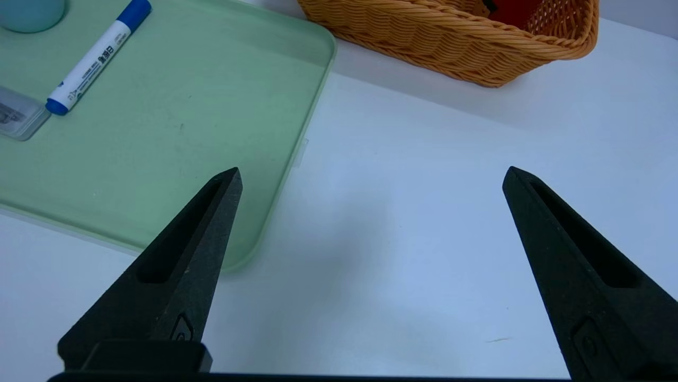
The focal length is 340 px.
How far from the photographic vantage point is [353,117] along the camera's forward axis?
1.083 ft

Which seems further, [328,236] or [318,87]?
[318,87]

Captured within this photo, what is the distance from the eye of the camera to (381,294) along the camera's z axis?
0.267 meters

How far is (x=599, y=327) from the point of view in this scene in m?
0.070

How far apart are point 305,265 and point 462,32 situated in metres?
0.228

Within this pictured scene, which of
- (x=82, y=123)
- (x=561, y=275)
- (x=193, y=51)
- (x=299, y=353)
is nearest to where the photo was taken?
(x=561, y=275)

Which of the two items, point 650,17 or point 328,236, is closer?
point 328,236

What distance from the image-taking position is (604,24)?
16.58 inches

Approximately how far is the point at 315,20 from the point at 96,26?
21.9 cm

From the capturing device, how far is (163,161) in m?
0.292

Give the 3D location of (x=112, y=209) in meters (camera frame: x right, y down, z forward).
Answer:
(-0.182, 0.013, 0.271)

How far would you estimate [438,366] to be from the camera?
0.250 m

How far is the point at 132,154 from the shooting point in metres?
0.291

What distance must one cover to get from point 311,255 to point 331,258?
0.65 inches

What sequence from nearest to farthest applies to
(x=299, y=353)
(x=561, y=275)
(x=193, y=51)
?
(x=561, y=275), (x=299, y=353), (x=193, y=51)

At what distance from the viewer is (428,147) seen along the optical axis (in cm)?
32.5

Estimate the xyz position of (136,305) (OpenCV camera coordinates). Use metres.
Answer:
(-0.040, 0.022, 0.067)

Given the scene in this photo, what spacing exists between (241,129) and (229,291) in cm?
14.2

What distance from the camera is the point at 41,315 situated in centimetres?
23.9

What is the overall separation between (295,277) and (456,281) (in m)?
0.128

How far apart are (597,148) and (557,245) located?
333 mm

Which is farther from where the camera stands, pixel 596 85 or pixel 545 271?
pixel 596 85

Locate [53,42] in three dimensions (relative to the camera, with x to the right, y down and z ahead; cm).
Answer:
(-27.7, -14.5, 32.8)
